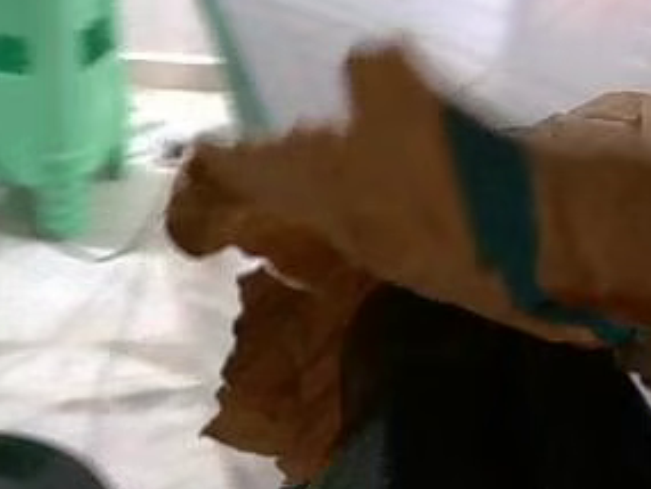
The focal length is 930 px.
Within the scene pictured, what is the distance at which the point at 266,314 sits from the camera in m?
0.097

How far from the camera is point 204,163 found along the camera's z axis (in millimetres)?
79

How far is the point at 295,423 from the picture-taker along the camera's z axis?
10.1 cm

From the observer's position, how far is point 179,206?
83mm

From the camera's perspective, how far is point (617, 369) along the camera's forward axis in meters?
0.071

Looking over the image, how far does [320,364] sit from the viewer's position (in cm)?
9.6

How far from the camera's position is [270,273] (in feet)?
0.306

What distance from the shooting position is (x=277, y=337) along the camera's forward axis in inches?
3.82
